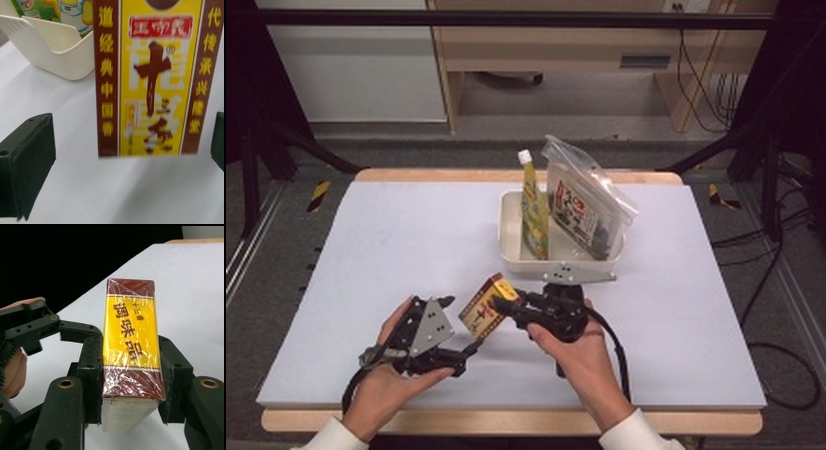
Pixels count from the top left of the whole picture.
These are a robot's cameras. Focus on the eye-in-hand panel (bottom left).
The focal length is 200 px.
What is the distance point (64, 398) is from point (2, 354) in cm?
13.2

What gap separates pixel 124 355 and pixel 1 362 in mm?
129

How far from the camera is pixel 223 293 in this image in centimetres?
30.4

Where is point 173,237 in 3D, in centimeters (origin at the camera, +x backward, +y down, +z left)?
(-137.7, -68.0, -42.0)

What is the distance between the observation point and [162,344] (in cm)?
9.8

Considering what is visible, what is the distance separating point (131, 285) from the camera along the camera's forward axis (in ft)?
0.365

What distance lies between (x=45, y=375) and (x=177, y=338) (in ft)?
0.689

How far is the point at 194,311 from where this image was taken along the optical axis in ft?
0.983

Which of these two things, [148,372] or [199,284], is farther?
[199,284]

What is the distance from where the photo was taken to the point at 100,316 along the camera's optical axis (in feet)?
1.286

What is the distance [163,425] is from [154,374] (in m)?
0.140

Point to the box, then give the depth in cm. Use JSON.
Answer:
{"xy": [131, 338], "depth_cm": 8.9}

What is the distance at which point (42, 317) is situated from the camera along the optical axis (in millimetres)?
199

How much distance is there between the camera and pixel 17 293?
1.210 metres

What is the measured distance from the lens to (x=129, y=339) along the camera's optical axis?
89 mm

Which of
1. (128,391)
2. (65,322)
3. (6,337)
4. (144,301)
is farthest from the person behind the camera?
(65,322)

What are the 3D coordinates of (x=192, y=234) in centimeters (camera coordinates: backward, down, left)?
(-149.9, -76.0, -59.5)

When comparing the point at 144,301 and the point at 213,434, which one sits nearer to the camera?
the point at 213,434
